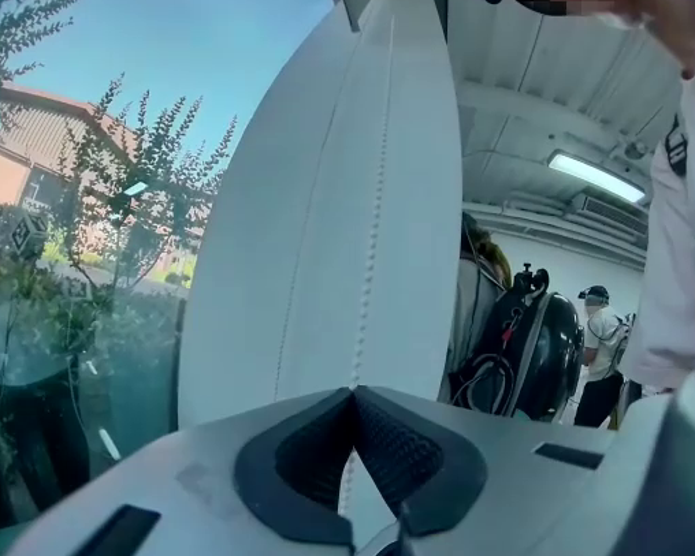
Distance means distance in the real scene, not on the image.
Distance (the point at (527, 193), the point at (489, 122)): 1.17 meters
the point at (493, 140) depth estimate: 1.49 meters
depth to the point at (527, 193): 1.93 meters
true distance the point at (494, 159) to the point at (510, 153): 0.18 meters
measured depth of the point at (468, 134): 1.54 meters
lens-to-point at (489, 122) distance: 1.33 meters
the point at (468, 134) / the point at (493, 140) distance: 0.24 meters
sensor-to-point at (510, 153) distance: 1.54 meters
